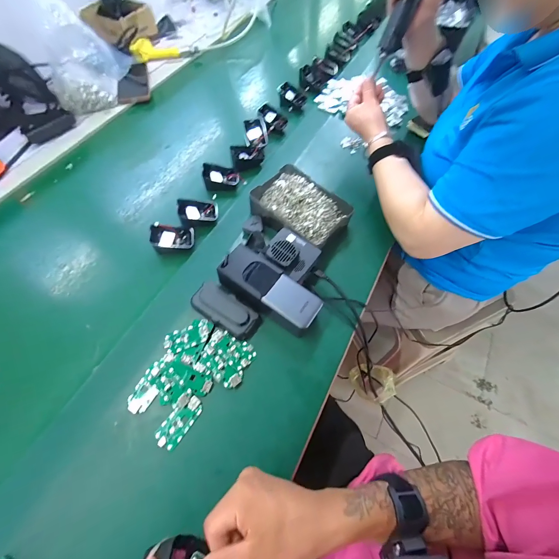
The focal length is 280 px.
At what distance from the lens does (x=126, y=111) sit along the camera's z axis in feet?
2.256

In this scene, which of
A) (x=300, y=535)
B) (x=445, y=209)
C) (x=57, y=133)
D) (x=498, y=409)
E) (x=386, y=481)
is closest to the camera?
(x=300, y=535)

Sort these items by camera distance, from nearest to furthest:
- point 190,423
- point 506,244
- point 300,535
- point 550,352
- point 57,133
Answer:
point 300,535 < point 190,423 < point 506,244 < point 57,133 < point 550,352

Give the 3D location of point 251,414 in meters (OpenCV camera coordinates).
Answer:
(-0.038, 0.181, 0.375)

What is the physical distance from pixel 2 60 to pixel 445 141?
91.7 cm

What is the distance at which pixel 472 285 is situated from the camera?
52.1cm

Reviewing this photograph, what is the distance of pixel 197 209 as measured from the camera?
517 millimetres

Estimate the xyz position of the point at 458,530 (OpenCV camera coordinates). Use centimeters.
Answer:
(17.8, 25.0, 27.7)

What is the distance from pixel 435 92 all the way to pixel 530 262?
1.224ft

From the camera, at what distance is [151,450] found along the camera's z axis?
343 mm

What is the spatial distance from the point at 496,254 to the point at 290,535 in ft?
1.615

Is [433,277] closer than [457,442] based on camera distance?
Yes

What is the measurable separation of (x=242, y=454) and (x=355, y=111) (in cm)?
56.6

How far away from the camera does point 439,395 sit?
1064 millimetres

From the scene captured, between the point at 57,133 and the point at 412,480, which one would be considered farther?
the point at 57,133

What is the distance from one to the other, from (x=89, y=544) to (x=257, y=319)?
313 millimetres

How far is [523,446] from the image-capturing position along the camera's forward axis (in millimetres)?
284

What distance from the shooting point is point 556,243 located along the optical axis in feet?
1.408

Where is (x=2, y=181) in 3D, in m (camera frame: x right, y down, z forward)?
(-0.563, -0.199, 0.567)

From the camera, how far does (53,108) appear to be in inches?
27.76

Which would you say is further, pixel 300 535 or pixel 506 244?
pixel 506 244

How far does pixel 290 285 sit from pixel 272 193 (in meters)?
0.197

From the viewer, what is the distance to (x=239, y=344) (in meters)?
0.407
